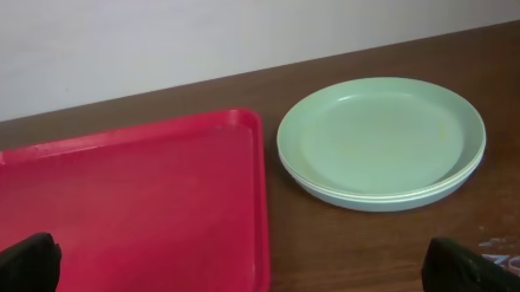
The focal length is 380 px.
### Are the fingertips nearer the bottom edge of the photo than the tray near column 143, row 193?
Yes.

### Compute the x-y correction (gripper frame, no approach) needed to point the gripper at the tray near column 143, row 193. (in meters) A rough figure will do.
To line the gripper up with the tray near column 143, row 193 in its own frame, it should move 0.10 meters left and 0.17 meters down.

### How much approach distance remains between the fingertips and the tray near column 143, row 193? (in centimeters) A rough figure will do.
The approach depth from the fingertips to the tray near column 143, row 193 is about 26 centimeters.

